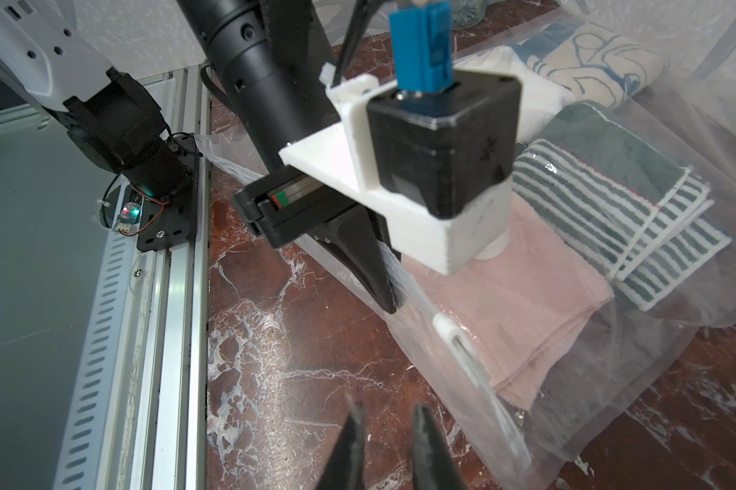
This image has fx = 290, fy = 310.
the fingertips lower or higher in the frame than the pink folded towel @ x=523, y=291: lower
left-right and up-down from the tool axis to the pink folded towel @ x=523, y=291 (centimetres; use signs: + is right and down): 12.3, 7.0
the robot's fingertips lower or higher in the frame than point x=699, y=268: lower
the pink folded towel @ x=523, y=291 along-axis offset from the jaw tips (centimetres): 16.7
